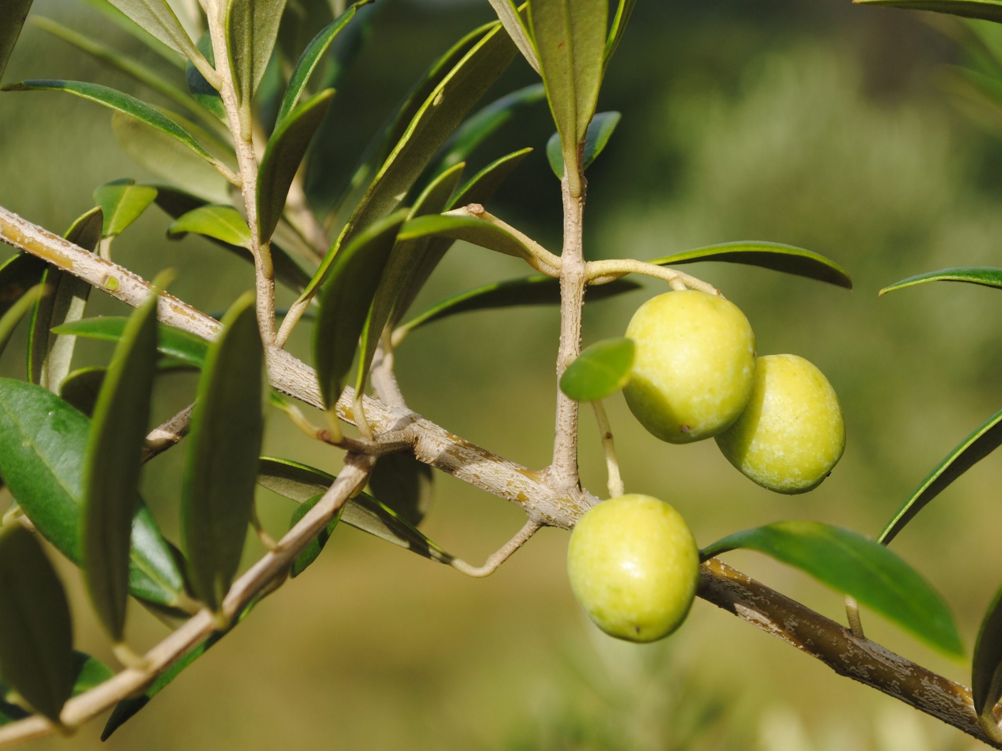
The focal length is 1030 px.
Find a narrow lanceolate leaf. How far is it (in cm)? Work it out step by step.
Position in the image: (118, 467)
Endpoints: (103, 629), (154, 285)
Size in pixels = sqrt((154 - 103)**2 + (629 - 285)**2) = 348 px
Physical size ~ 4.3 cm
Distance from the camera = focal length * physical size / size in pixels = 1030 * 4.3 / 348 = 12.7 cm
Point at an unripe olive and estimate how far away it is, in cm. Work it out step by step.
Position in the image: (690, 365)
Endpoints: (681, 443), (698, 292)
Size in pixels = sqrt((698 - 681)**2 + (443 - 292)**2) = 152 px
Physical size ~ 2.5 cm
Distance from the camera = focal length * physical size / size in pixels = 1030 * 2.5 / 152 = 16.9 cm
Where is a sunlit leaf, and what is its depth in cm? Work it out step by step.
Position in the image: (222, 453)
Endpoints: (208, 606), (244, 296)
Size in pixels = sqrt((244 - 208)**2 + (606 - 296)**2) = 312 px
Physical size ~ 4.1 cm
Distance from the camera = focal length * physical size / size in pixels = 1030 * 4.1 / 312 = 13.5 cm
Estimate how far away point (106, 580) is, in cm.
13.2
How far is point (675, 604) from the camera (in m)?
0.158
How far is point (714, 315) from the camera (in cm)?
16.7
